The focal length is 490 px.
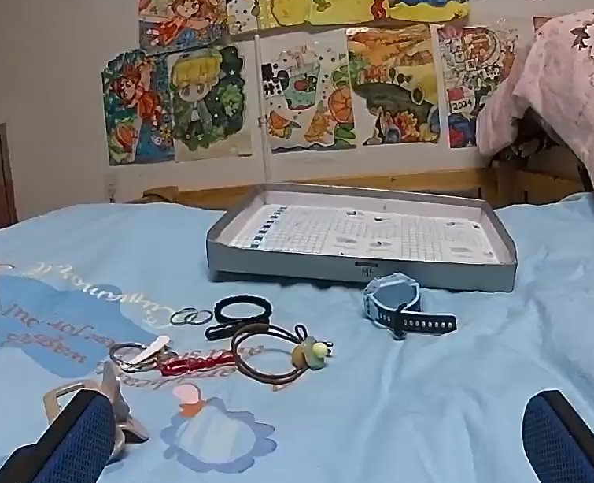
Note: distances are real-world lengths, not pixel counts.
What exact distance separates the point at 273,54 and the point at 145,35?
44.6 centimetres

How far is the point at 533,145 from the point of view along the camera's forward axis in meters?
1.07

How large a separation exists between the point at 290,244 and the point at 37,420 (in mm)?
393

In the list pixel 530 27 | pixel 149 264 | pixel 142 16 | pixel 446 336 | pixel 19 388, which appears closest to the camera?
pixel 19 388

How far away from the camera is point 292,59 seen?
4.636 feet

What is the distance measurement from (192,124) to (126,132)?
24.2cm

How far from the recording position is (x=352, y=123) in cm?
142.9

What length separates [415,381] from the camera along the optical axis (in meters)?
0.31

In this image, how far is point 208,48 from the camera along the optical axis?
1439 mm

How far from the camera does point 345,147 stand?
1.45m

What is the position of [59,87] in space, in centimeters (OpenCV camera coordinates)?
(-85.7, -55.5, 153.6)

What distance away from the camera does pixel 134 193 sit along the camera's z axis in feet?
5.16

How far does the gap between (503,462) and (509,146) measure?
3.592ft

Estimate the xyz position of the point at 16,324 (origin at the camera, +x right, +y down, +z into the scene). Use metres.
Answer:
(-0.271, 0.077, 0.407)

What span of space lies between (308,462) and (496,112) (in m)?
1.18

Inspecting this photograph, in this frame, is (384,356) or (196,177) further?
(196,177)

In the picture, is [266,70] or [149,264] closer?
[149,264]

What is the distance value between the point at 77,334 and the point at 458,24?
53.72 inches

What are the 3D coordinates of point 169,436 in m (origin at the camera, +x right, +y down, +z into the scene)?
(-0.072, 0.108, 0.249)

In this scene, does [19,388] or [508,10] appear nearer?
[19,388]

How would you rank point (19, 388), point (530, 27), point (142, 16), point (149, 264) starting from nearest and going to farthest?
point (19, 388), point (149, 264), point (530, 27), point (142, 16)

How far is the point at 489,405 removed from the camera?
25.0 centimetres

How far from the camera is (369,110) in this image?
1.41 m
